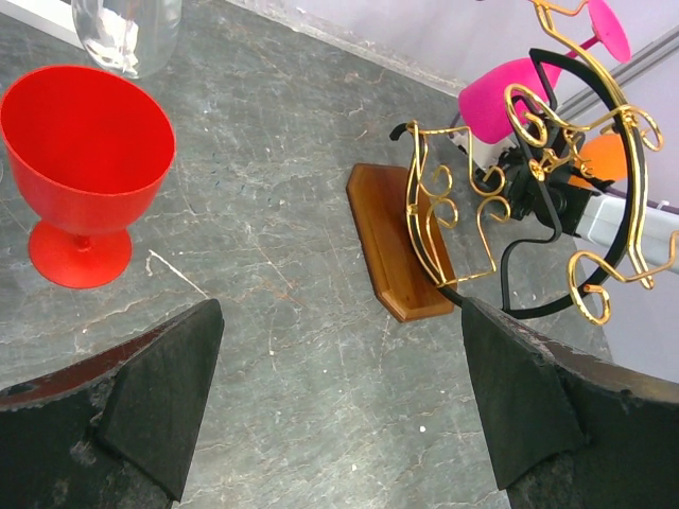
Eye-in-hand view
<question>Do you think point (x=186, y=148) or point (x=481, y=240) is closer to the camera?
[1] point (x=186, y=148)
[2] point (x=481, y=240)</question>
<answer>[1] point (x=186, y=148)</answer>
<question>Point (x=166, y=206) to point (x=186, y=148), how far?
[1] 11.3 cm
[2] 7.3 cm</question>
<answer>[2] 7.3 cm</answer>
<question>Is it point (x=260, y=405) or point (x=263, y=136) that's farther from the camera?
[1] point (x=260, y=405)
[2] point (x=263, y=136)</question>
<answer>[2] point (x=263, y=136)</answer>
